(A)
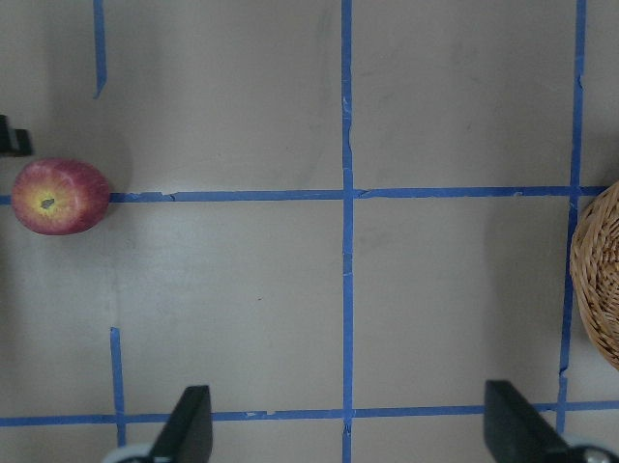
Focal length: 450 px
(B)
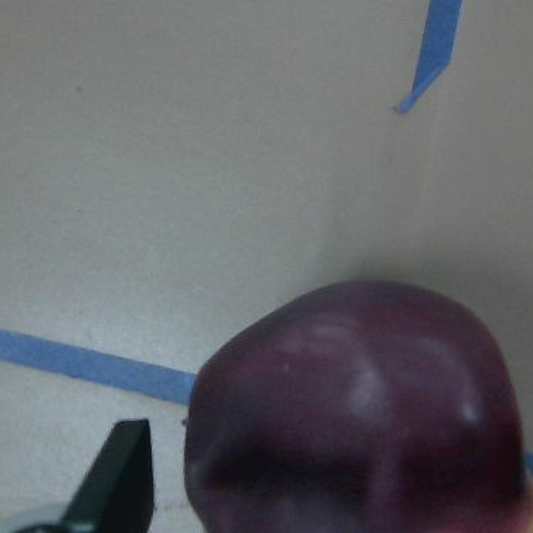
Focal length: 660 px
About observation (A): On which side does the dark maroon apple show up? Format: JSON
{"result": "left"}

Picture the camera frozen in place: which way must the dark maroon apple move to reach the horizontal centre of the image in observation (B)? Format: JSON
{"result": "left"}

